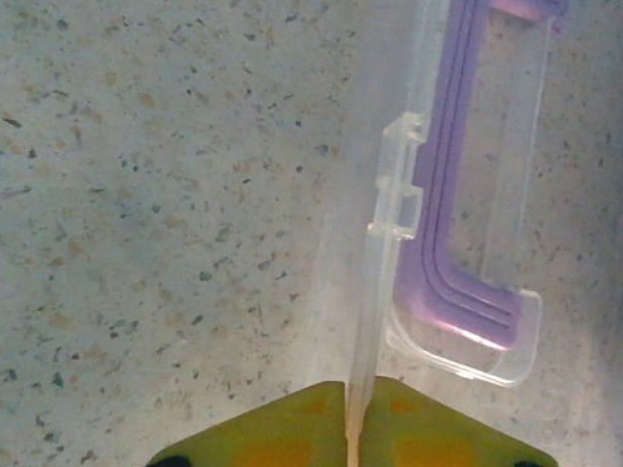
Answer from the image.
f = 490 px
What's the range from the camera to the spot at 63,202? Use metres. approx. 0.114 m
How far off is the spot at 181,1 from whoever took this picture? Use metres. approx. 0.124 m
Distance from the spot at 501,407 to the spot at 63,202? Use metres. approx. 0.152 m
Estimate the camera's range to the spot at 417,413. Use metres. approx. 0.075 m
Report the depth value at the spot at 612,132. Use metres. approx. 0.192 m
